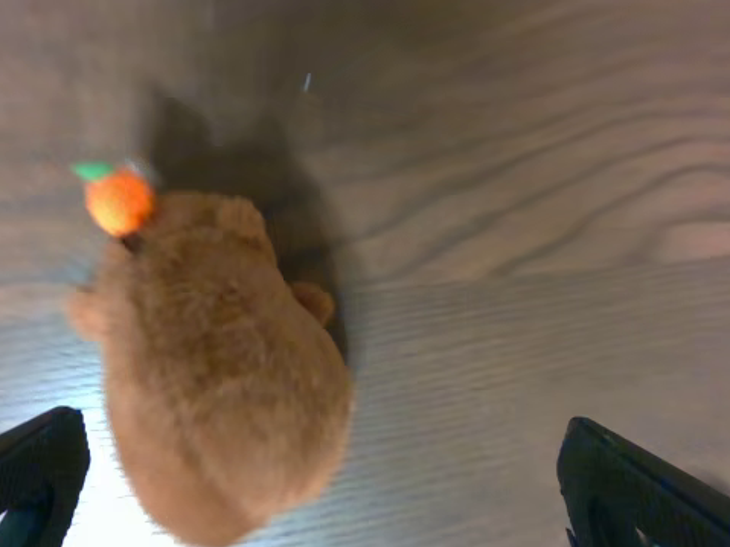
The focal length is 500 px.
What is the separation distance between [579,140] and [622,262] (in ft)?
0.20

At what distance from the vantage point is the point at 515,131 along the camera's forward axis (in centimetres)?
22.7

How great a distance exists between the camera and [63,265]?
0.632 feet

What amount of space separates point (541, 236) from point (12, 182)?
0.23m

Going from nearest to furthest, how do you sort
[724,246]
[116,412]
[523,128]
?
[116,412]
[523,128]
[724,246]

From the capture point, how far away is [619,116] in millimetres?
237

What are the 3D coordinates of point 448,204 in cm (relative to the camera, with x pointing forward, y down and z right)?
(22.5, -3.1, 3.7)

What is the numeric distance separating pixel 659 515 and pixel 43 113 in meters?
0.22

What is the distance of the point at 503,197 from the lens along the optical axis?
23.0 centimetres

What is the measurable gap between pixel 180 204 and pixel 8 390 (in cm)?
11.9

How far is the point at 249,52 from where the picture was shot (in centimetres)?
19.7

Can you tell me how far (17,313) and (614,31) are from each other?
11.28 inches

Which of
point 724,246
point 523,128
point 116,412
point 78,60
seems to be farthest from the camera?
point 724,246

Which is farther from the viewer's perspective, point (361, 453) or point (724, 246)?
point (724, 246)

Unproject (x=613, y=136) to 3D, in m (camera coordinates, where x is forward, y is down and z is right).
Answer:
(0.237, -0.063, 0.113)

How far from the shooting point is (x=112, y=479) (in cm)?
20.9

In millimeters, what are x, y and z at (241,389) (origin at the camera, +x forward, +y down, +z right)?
(135, 32, -35)

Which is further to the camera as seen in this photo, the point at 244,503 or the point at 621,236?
the point at 621,236

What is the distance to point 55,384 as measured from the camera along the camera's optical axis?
198mm

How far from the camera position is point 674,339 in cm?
26.0

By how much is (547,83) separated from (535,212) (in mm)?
57

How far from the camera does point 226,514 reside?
0.13 meters

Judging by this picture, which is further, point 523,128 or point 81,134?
point 523,128
